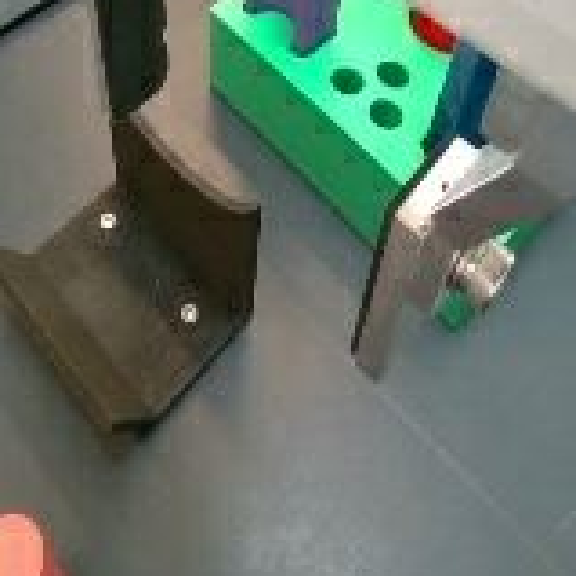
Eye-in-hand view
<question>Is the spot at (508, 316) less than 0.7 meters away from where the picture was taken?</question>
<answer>yes</answer>
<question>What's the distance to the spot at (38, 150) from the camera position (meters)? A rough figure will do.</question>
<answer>Estimated at 0.39 meters.</answer>
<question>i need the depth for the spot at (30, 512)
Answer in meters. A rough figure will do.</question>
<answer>Close to 0.27 meters.</answer>
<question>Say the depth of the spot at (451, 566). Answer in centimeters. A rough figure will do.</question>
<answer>I'd estimate 29 centimeters.</answer>
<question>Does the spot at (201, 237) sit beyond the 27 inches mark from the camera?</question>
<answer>no</answer>
